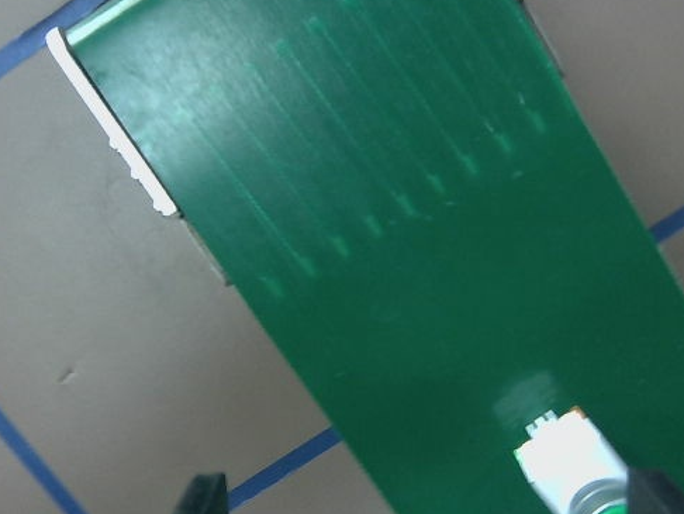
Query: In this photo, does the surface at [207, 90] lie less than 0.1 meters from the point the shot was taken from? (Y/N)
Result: N
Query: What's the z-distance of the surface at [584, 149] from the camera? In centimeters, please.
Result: Maybe 23.8 centimeters.
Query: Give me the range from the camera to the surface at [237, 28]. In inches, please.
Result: I'd estimate 9.3 inches.
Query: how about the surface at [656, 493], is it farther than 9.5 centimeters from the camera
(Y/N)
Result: Y
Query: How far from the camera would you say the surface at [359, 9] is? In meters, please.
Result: It's 0.234 meters away.
